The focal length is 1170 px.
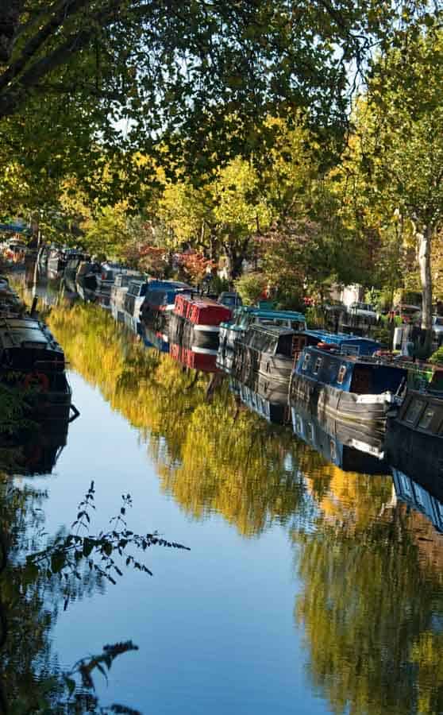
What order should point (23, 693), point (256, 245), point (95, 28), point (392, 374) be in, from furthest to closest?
point (256, 245) > point (392, 374) > point (95, 28) > point (23, 693)

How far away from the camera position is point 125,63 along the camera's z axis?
16.4 metres

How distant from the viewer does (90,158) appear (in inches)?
708

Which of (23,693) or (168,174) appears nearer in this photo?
(23,693)

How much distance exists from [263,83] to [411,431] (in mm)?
16511

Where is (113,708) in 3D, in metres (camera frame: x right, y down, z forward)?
(-0.62, 2.01, 6.69)

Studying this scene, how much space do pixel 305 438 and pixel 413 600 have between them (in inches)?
647

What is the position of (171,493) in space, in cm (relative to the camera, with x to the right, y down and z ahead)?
(-105, 284, 2441)

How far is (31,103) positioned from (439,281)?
174ft

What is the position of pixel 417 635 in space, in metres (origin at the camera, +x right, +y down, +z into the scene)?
(2.72, 3.85, 16.17)

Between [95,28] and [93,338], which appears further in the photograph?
[93,338]

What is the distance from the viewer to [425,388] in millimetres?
32969

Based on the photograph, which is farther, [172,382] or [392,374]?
[172,382]

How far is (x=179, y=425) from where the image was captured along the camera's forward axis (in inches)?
1366

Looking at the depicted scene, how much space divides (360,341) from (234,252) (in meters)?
34.7

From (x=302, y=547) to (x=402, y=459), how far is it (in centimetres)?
1022

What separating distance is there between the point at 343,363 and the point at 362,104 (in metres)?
20.5

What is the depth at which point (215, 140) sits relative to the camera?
16438mm

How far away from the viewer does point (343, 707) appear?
1332 cm

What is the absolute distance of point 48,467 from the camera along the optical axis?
84.2 feet

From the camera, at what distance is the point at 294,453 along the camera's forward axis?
31.8 metres

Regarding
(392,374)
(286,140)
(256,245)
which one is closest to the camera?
(286,140)

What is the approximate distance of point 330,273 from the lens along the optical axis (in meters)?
59.9
